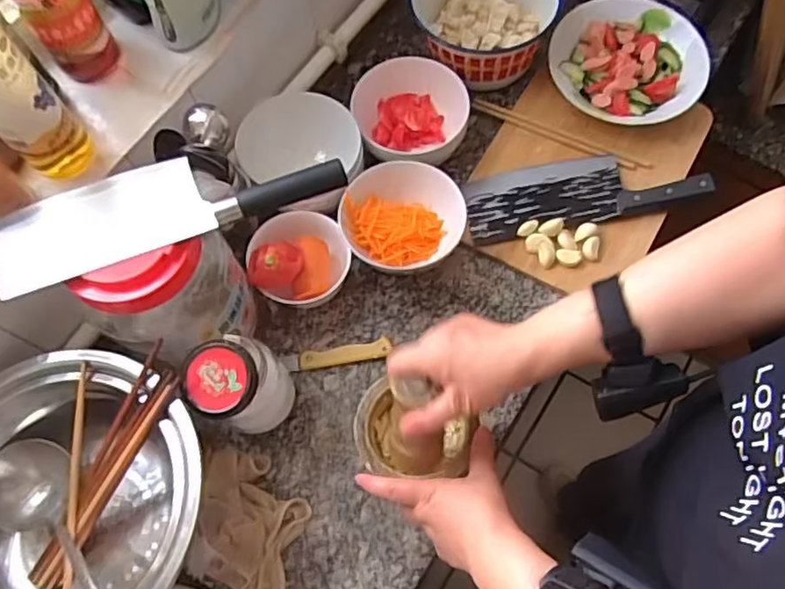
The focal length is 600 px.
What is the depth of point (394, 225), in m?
0.641
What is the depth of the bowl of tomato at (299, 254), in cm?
66.4
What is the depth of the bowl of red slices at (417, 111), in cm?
71.1
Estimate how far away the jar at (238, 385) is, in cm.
58.5
